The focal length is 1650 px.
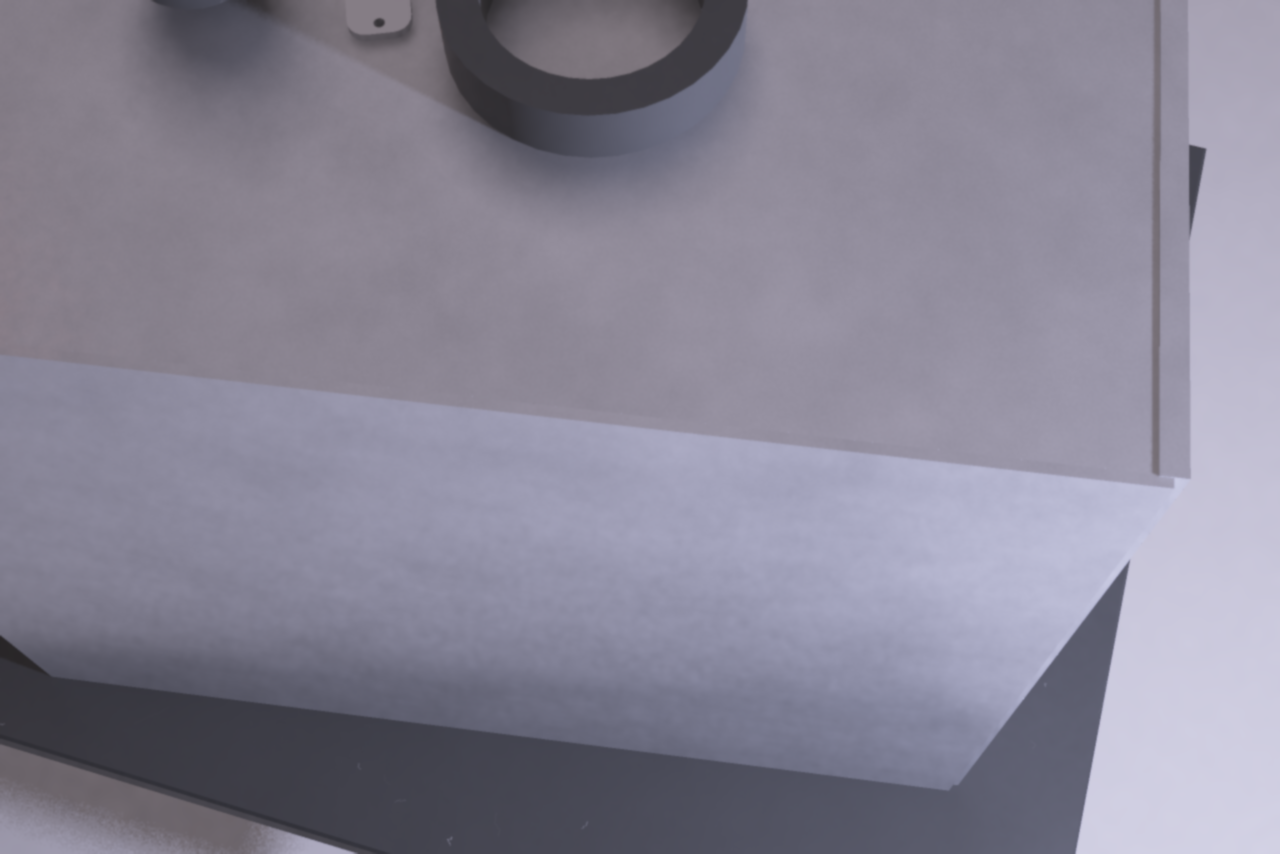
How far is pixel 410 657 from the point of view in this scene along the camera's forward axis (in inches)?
31.08

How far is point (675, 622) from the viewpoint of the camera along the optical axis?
0.685 metres

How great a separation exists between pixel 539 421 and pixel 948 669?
0.262 meters

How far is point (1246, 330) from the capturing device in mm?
1824

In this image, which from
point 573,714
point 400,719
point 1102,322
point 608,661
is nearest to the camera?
point 1102,322

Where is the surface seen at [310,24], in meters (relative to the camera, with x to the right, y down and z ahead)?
(-0.114, -0.140, 0.574)

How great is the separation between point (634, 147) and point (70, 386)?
7.89 inches

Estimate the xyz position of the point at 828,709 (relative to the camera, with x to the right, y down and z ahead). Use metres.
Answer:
(0.089, 0.133, 0.776)

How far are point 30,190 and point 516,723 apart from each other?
1.419 feet

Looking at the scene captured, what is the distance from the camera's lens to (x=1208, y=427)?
1777 millimetres

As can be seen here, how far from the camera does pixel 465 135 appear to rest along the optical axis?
554 mm

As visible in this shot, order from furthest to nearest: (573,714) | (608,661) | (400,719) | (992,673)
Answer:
(400,719)
(573,714)
(608,661)
(992,673)

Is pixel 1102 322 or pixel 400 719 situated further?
pixel 400 719

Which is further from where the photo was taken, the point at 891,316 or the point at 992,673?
the point at 992,673

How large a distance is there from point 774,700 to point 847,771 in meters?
0.132

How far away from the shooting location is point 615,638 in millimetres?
717

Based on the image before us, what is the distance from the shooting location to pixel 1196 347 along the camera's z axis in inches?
71.52

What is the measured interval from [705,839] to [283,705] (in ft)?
0.801

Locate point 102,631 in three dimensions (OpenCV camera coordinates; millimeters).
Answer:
(-267, 102, 821)

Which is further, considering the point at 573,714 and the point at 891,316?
the point at 573,714

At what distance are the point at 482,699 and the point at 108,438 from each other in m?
0.318

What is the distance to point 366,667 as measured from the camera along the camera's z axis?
0.817m

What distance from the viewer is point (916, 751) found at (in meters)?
0.826
